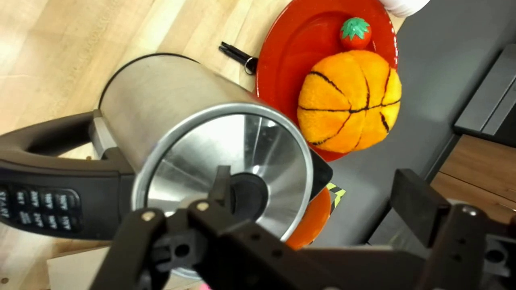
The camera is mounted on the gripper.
Operator: More than 300 millimetres wide: is that true of the orange plush pumpkin?
Robot: No
Operator: Distance of the orange plush pumpkin from the lens?
Robot: 369 millimetres
Operator: need distance the kettle seen at (178, 124) to the small toy tomato seen at (355, 30)
Robot: 347 millimetres
